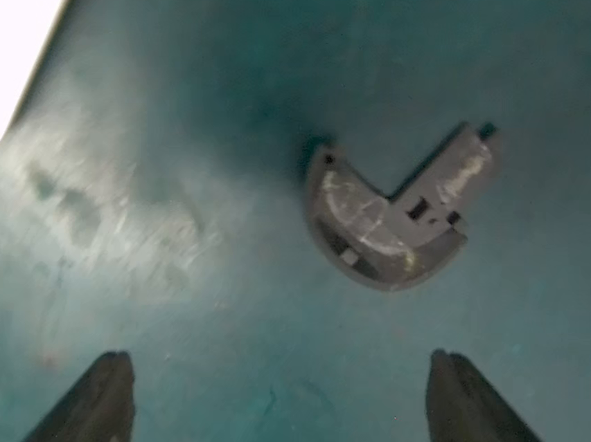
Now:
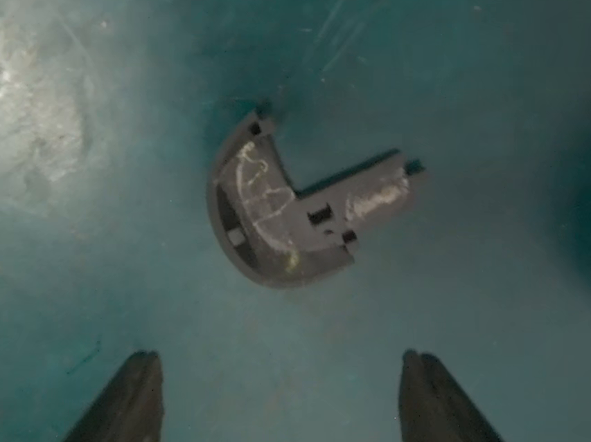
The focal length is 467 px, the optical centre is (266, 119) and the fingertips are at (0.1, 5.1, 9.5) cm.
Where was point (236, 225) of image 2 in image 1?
[346, 247]
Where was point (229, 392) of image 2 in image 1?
[404, 400]
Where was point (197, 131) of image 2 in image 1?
[282, 181]
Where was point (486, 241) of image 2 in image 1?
out of view
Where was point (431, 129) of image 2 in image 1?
[489, 90]
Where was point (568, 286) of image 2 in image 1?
out of view
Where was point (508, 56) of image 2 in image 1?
out of view
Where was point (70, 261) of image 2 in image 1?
[223, 329]
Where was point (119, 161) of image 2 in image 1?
[230, 232]
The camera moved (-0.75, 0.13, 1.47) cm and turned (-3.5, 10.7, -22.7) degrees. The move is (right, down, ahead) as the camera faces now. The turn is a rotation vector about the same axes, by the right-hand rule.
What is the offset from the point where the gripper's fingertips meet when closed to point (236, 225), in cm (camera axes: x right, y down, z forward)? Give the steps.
In image 1: (346, 247)
Lens distortion: small, but non-square pixels can throw off triangulation
Depth by eye ≈ 13.0 cm
Right of the camera ≈ -0.8 cm
Down from the camera ≈ 2.7 cm
From the fingertips = (right, down, depth) − fingertips = (-0.8, 2.7, 13.0) − (0.1, 5.1, 9.5) = (-0.9, -2.4, 3.5) cm
Between the fingers? no
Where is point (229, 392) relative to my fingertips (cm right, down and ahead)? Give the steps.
In image 1: (404, 400)
Lens distortion: small, but non-square pixels can throw off triangulation
Depth by eye ≈ 16.0 cm
Right of the camera ≈ -1.3 cm
Down from the camera ≈ 8.7 cm
From the fingertips = (right, down, depth) − fingertips = (-1.3, 8.7, 16.0) − (0.1, 5.1, 9.5) = (-1.4, 3.6, 6.5) cm
Between the fingers? no
